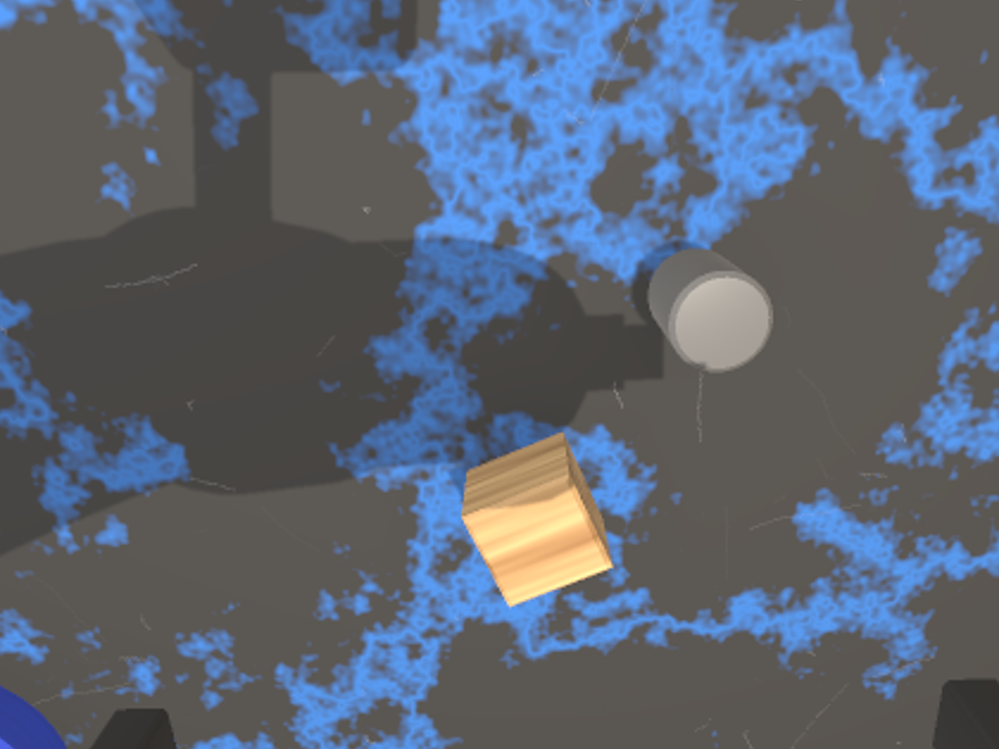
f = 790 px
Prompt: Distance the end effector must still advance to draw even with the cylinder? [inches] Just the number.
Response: 4.5

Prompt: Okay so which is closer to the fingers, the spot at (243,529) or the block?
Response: block

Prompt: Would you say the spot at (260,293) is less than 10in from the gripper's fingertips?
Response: yes

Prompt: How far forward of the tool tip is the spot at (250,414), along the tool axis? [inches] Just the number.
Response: 5.9

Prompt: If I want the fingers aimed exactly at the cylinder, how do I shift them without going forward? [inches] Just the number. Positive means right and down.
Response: (1.7, -1.1)

